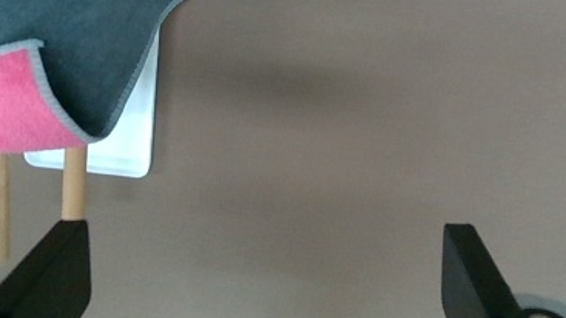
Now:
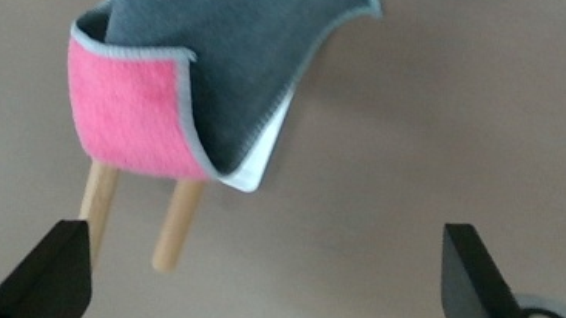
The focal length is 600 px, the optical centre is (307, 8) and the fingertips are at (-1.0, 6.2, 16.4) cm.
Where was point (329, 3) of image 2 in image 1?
out of view
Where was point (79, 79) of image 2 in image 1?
out of view
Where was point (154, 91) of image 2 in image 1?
[14, 76]
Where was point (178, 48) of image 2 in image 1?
[27, 40]
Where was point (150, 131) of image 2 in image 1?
[20, 110]
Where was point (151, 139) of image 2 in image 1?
[23, 117]
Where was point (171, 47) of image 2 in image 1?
[22, 40]
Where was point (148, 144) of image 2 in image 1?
[22, 121]
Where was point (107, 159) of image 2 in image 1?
out of view
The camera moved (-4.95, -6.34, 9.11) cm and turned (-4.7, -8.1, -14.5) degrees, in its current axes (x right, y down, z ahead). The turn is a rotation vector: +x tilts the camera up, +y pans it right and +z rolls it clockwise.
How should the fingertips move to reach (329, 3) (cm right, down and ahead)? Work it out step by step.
Same point in image 1: out of view, so can't triangulate
Depth by eye ≈ 33.8 cm
Right of the camera = (x - centre x) · depth / focal length = (329 - 307) · 33.8 / 600 = 1.2 cm
Down from the camera = (y - centre y) · depth / focal length = (3 - 8) · 33.8 / 600 = -0.3 cm
Offset = (right, down, depth) - fingertips = (1.2, -0.3, 33.8) - (-1.0, 6.2, 16.4) = (2.2, -6.5, 17.4) cm
Between the fingers? no
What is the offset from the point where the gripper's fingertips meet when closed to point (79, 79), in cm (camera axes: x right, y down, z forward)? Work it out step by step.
Same point in image 1: out of view, so can't triangulate
Depth by eye ≈ 28.5 cm
Right of the camera = (x - centre x) · depth / focal length = (79 - 307) · 28.5 / 600 = -10.8 cm
Down from the camera = (y - centre y) · depth / focal length = (79 - 8) · 28.5 / 600 = 3.4 cm
Offset = (right, down, depth) - fingertips = (-10.8, 3.4, 28.5) - (-1.0, 6.2, 16.4) = (-9.8, -2.8, 12.1) cm
Between the fingers? no
